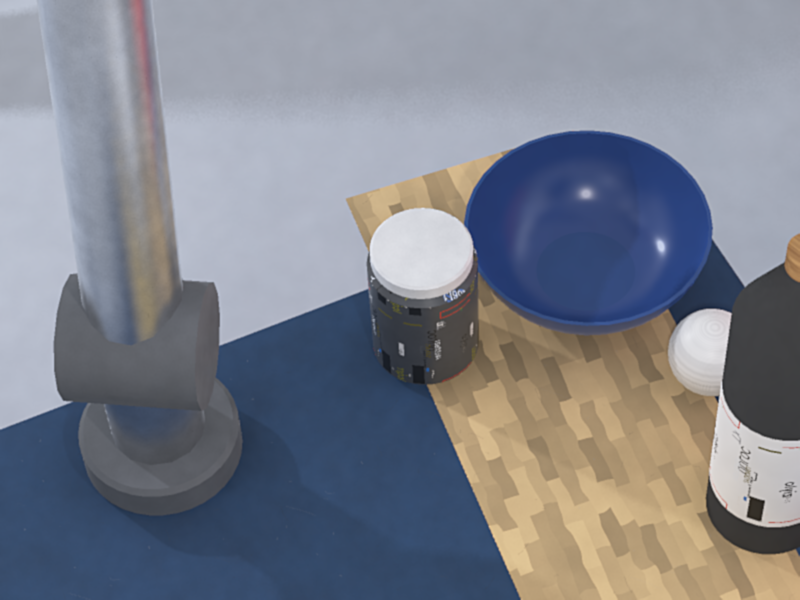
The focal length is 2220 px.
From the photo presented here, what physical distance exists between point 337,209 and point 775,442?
1250 millimetres

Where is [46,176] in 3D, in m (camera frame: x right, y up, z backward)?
(-0.437, 0.153, -2.752)

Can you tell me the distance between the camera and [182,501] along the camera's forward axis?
65.52 inches

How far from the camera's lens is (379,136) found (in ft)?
9.086

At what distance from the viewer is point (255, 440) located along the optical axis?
1.715 m

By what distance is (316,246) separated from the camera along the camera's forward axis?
2671mm

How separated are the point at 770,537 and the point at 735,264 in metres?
1.044

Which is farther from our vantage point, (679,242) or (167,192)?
(679,242)

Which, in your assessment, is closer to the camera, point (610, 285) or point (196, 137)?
point (610, 285)

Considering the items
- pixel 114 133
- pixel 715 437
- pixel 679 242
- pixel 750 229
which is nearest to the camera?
pixel 114 133

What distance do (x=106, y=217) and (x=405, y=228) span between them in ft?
0.914

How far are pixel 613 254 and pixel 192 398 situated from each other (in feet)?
1.350

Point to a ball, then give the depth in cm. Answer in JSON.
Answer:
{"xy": [700, 350], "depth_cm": 167.5}

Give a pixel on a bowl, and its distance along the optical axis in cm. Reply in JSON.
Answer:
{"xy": [588, 231], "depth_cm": 181.6}

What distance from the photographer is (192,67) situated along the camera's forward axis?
9.350 ft

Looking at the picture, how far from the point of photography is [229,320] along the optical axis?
261.1cm

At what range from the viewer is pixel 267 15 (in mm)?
2899

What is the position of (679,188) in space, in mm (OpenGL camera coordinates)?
(224, 89, -1782)

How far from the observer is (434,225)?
5.476 ft
